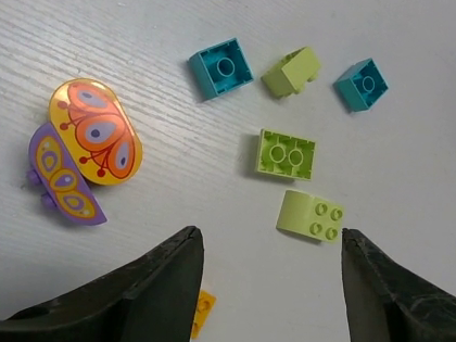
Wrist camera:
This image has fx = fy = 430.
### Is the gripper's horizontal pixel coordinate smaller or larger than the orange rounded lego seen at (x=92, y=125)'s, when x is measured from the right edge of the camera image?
smaller

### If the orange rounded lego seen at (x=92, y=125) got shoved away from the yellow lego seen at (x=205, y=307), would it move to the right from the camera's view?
no

